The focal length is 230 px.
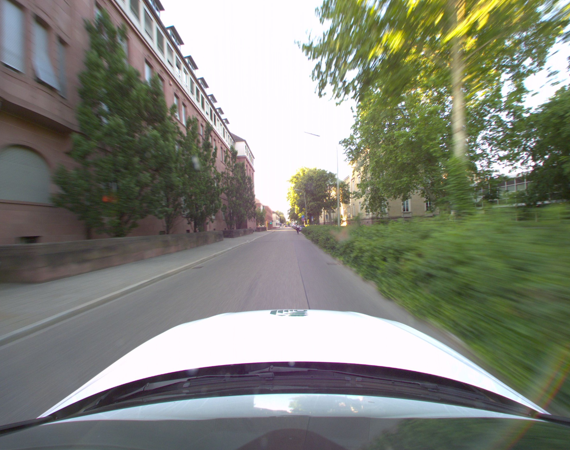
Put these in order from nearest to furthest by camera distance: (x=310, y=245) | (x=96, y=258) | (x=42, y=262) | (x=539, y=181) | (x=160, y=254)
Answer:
(x=42, y=262) < (x=96, y=258) < (x=160, y=254) < (x=310, y=245) < (x=539, y=181)

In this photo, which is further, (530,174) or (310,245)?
(530,174)

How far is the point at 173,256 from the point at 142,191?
3.53 m

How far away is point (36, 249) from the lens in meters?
6.40

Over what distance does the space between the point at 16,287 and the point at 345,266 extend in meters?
9.54

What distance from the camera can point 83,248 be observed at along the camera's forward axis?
25.3 feet

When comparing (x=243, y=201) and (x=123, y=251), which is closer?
(x=123, y=251)

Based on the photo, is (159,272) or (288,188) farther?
(288,188)

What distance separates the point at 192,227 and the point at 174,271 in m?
15.8

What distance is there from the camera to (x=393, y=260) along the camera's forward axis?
5557mm

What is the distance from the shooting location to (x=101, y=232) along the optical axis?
385 inches

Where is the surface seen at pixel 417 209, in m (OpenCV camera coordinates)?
(28.95, -3.30, 49.56)

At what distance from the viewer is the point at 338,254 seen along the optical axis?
1018 cm

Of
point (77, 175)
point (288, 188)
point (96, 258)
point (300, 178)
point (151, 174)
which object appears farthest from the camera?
point (288, 188)

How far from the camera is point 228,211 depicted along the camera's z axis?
37522 mm

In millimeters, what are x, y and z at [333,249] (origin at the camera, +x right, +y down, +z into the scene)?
(2442, 1206, 11485)

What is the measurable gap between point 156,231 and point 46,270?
1082cm

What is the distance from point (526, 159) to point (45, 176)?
58.4 metres

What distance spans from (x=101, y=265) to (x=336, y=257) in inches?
358

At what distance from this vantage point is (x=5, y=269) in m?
6.41

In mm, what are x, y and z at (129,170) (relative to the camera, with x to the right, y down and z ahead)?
(-6810, -2365, 9965)

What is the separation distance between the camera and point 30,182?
356 inches

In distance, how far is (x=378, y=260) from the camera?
5614 millimetres
